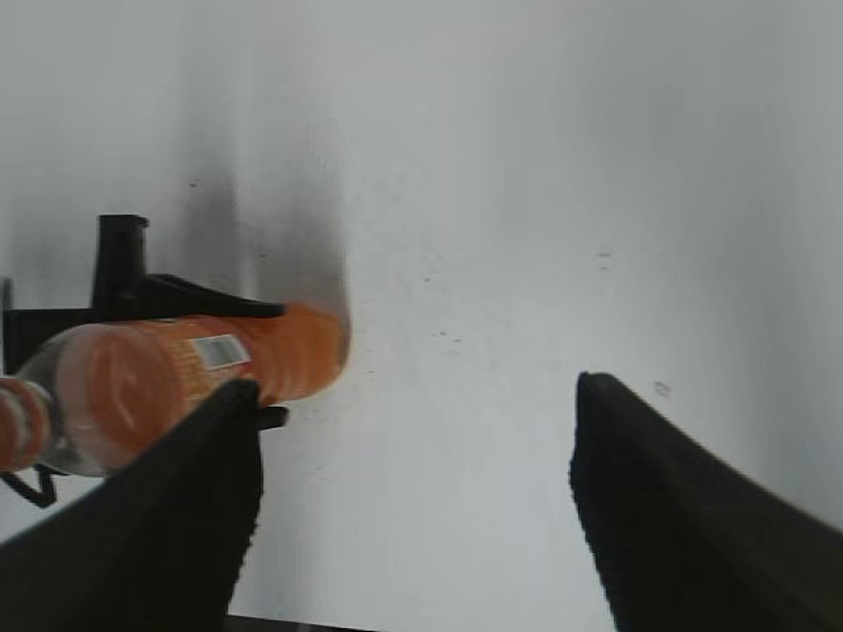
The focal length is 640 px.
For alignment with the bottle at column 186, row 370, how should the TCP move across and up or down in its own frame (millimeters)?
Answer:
Left 90 millimetres and down 63 millimetres.
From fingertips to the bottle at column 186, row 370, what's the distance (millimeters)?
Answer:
167 millimetres.
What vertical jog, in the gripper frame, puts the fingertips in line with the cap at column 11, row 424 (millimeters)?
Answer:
Down 48 millimetres.
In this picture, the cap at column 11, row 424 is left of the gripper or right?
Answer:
Left.
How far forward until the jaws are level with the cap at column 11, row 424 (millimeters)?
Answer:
71 millimetres.
